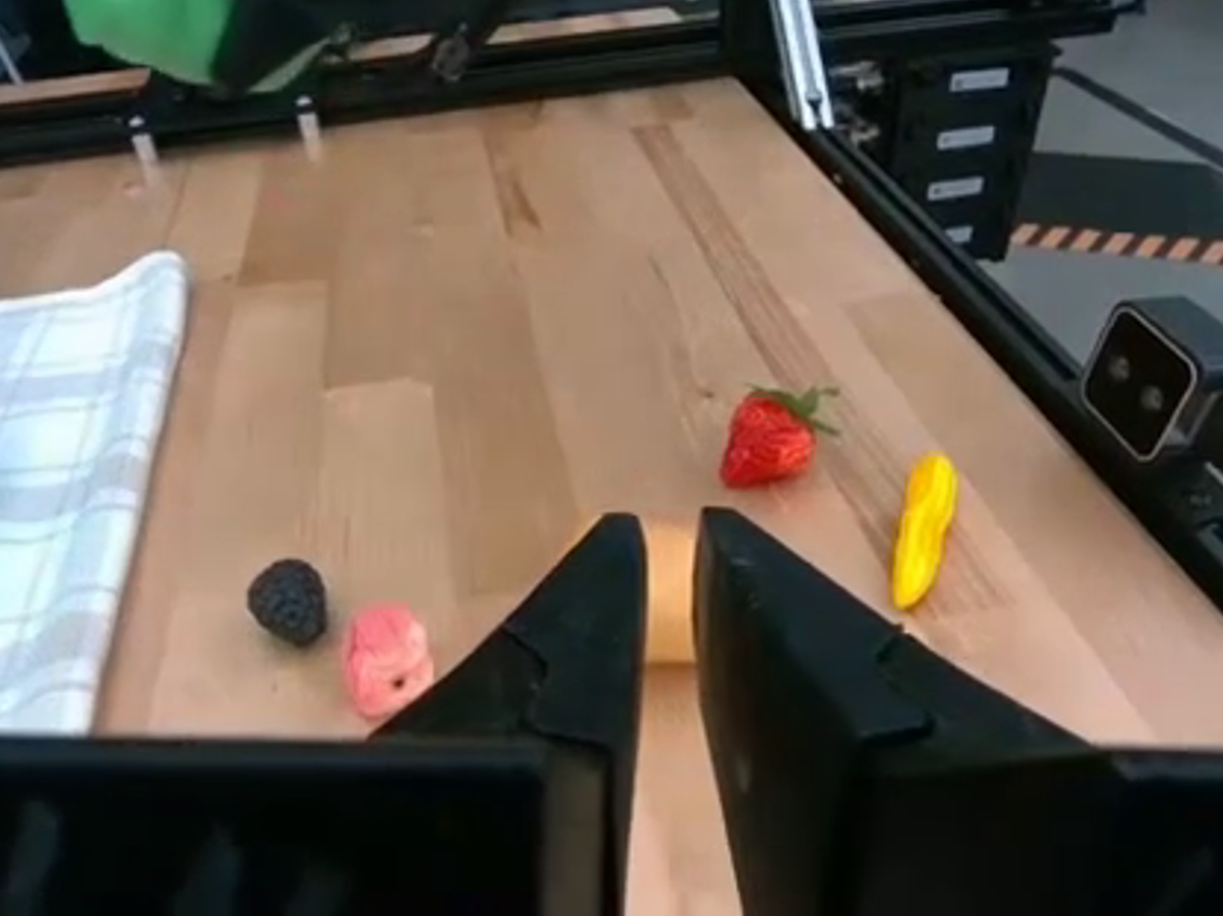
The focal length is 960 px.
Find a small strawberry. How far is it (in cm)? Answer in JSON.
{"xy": [773, 419], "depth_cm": 33.5}
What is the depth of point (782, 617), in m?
0.078
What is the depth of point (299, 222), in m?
0.535
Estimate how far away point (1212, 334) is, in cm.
31.0
